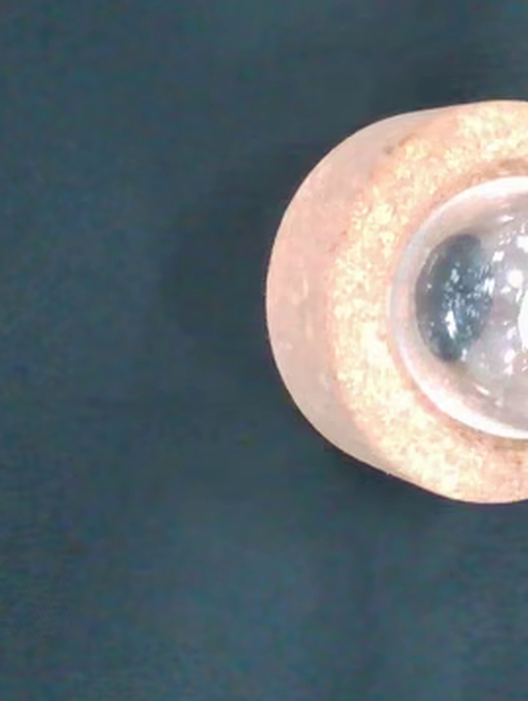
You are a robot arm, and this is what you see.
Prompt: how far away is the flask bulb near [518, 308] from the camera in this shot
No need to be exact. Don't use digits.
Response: Twenty-two centimetres.

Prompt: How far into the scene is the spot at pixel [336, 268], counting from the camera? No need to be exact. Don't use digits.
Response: Twenty-two centimetres.

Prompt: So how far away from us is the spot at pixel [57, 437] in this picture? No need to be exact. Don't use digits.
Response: Twenty-three centimetres.

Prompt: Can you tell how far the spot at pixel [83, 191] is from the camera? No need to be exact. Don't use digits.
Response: Twenty-three centimetres.

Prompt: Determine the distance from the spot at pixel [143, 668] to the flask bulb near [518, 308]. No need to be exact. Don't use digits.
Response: Ten centimetres.

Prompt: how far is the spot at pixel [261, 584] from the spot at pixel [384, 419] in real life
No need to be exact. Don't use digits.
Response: Five centimetres.

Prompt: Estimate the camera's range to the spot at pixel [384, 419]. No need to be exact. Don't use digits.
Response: Twenty-three centimetres.

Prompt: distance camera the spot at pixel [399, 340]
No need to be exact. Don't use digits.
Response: Twenty-three centimetres.

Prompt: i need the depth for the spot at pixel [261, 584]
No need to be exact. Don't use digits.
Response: Twenty-six centimetres.

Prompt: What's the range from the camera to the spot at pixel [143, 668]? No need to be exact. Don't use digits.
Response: Twenty-five centimetres.

